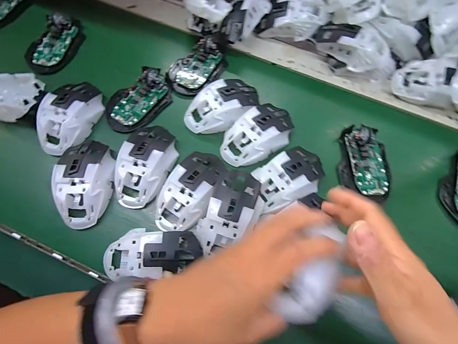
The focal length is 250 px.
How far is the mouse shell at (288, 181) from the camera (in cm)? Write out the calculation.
Opposite edges: (259, 194), (321, 164)
Physical size ≈ 8.9 cm
Size in the image = √((321 − 259)² + (194 − 164)²) = 69 px
Depth = focal length × physical size / size in the image = 250 × 8.9 / 69 = 32.2 cm
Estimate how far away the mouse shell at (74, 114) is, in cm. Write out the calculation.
Opposite edges: (63, 86), (62, 154)
Physical size ≈ 9.5 cm
Size in the image = √((63 − 62)² + (154 − 86)²) = 68 px
Depth = focal length × physical size / size in the image = 250 × 9.5 / 68 = 34.9 cm
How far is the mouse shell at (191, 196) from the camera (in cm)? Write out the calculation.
Opposite edges: (208, 153), (166, 231)
Physical size ≈ 11.1 cm
Size in the image = √((208 − 166)² + (231 − 153)²) = 89 px
Depth = focal length × physical size / size in the image = 250 × 11.1 / 89 = 31.2 cm
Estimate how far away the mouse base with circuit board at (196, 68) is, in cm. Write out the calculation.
Opposite edges: (171, 86), (225, 36)
Physical size ≈ 11.7 cm
Size in the image = √((225 − 171)² + (86 − 36)²) = 74 px
Depth = focal length × physical size / size in the image = 250 × 11.7 / 74 = 39.5 cm
